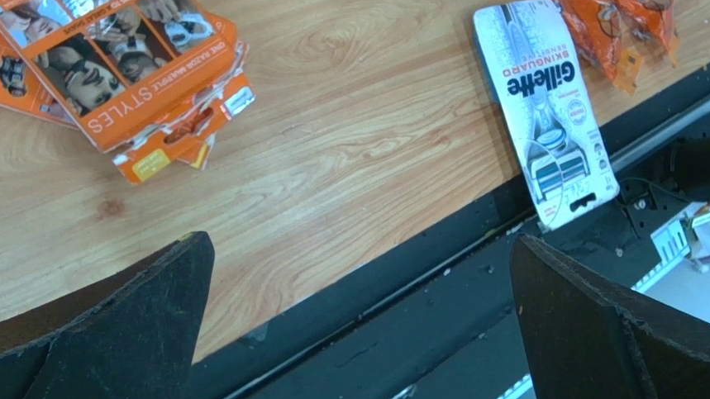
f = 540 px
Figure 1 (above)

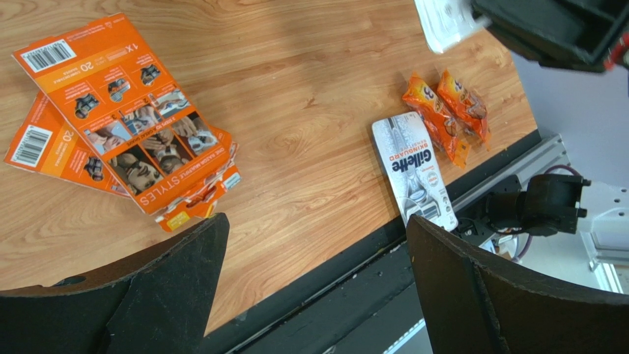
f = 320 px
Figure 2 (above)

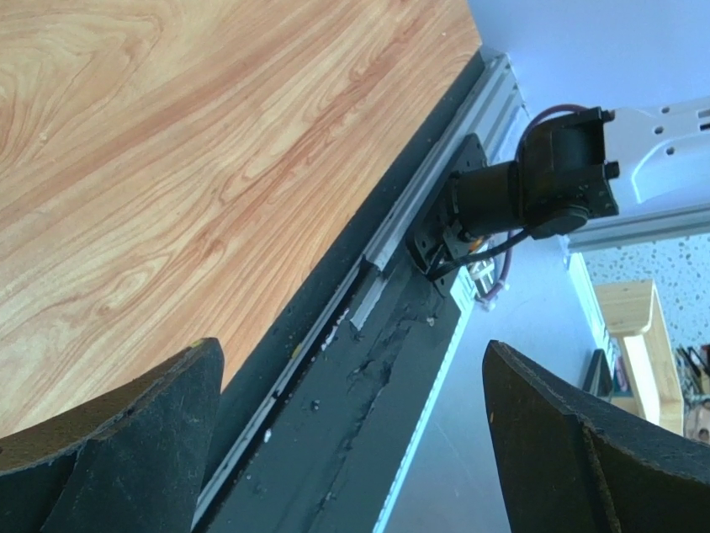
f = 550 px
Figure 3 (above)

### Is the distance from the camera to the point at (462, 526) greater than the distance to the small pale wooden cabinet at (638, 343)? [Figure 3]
no

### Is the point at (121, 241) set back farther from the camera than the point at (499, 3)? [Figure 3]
no

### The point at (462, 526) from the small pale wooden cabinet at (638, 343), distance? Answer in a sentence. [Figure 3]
The direct distance between the point at (462, 526) and the small pale wooden cabinet at (638, 343) works out to 1.006 m.

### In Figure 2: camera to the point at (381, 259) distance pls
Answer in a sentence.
The point at (381, 259) is at a depth of 0.464 m.

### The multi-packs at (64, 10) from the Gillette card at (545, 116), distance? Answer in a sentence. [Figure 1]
The 3D distance between the multi-packs at (64, 10) and the Gillette card at (545, 116) comes to 0.374 m.

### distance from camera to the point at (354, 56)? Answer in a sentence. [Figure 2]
The range from the camera to the point at (354, 56) is 0.486 m.

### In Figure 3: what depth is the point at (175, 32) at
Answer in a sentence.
The estimated depth of the point at (175, 32) from the camera is 0.295 m.

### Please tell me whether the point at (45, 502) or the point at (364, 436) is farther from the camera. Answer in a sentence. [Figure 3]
For the point at (45, 502) versus the point at (364, 436), the deeper object is the point at (364, 436).

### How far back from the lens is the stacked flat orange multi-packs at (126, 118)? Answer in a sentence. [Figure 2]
Along the camera's viewing axis, the stacked flat orange multi-packs at (126, 118) is 0.295 m out.

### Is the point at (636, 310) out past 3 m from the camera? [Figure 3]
no

